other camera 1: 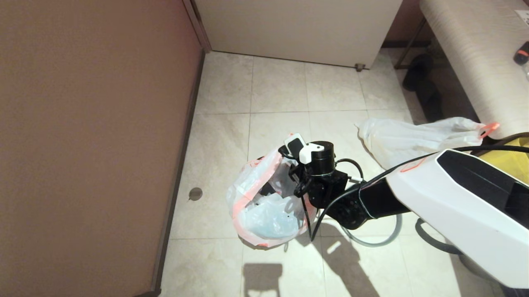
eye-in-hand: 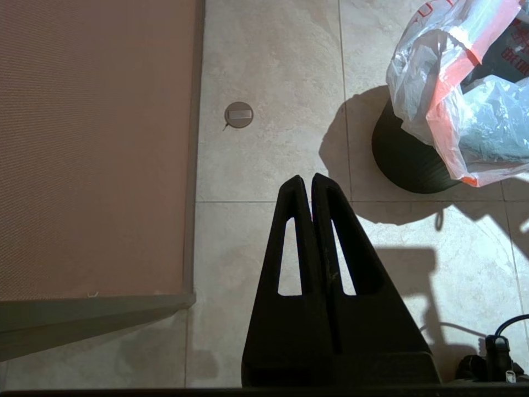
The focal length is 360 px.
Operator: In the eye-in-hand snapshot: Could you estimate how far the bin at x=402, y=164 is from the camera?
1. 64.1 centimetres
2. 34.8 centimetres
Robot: 1
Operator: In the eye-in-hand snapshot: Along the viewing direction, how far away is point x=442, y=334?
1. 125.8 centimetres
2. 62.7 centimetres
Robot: 2
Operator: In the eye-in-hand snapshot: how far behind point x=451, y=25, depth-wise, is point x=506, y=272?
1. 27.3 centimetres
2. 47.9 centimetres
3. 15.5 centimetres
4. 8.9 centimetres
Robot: 1
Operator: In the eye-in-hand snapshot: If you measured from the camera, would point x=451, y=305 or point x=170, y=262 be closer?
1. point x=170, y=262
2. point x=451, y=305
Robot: 1
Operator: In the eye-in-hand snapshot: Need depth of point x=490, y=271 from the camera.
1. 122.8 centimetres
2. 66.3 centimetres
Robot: 2
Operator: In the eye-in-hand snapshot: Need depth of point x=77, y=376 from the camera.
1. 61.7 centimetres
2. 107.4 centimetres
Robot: 1
